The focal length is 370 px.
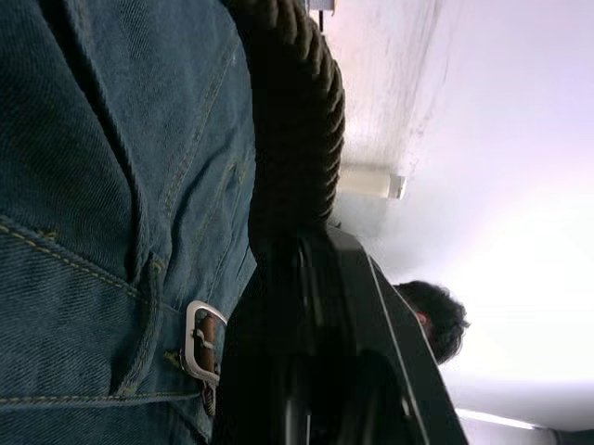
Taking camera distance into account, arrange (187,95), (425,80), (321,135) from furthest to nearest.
1. (425,80)
2. (187,95)
3. (321,135)

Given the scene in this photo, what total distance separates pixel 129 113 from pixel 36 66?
5.1 cm

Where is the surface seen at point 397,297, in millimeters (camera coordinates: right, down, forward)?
(19, 14, 69)

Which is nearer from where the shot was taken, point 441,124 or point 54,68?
point 54,68

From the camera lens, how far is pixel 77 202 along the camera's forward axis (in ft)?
0.372

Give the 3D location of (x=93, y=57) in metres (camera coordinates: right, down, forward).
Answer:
(-0.066, -0.054, 0.118)

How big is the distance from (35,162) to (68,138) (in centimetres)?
1.3

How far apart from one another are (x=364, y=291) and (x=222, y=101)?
0.201m

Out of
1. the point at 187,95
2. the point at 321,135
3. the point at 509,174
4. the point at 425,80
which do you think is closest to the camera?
the point at 321,135

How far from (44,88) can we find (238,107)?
17.1cm

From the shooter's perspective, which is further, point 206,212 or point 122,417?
point 206,212

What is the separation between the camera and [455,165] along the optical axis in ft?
2.859

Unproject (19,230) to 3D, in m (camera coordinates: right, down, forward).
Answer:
(-0.073, 0.003, 0.096)

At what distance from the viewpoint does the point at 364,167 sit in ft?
2.952

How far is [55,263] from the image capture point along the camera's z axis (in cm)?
10.7

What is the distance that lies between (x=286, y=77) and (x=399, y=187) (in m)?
0.852

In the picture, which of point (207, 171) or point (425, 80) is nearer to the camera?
point (207, 171)

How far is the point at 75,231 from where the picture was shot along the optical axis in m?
0.114

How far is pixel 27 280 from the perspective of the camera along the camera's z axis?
0.099 metres

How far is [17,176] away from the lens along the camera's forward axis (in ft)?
0.310

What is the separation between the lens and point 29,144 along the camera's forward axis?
0.097 m

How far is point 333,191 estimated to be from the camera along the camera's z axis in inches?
3.75

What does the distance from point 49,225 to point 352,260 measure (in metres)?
0.088
